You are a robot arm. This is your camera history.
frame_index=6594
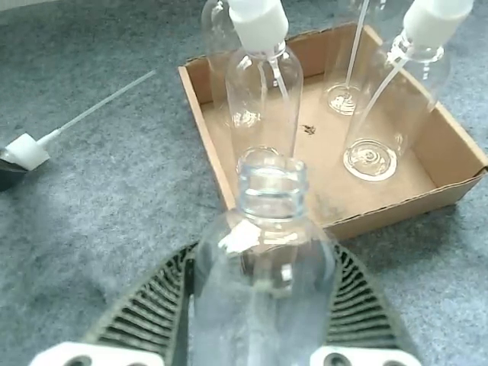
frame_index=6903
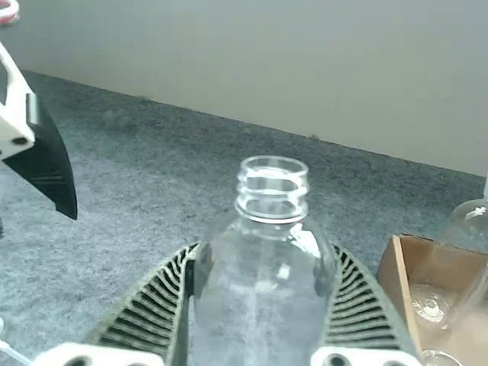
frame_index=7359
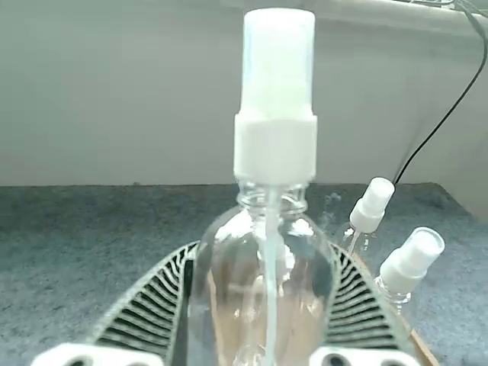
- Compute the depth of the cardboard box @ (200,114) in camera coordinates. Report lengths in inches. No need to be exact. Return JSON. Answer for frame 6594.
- {"answer_in": 9}
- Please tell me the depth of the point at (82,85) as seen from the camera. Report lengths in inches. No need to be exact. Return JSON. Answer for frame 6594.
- {"answer_in": 12}
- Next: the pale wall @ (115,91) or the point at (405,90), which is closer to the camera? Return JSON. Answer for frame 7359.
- {"answer": "pale wall @ (115,91)"}
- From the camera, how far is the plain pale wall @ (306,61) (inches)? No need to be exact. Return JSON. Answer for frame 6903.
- {"answer_in": 17}
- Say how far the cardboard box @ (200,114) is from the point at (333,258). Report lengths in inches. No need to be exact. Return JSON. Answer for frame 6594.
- {"answer_in": 6}
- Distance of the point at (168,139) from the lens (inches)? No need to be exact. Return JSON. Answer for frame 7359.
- {"answer_in": 19}
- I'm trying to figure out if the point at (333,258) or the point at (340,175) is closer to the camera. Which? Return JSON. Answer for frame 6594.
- {"answer": "point at (333,258)"}
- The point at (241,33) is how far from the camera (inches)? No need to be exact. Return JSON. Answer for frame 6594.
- {"answer_in": 6}
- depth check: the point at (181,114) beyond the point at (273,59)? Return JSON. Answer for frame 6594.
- {"answer": true}
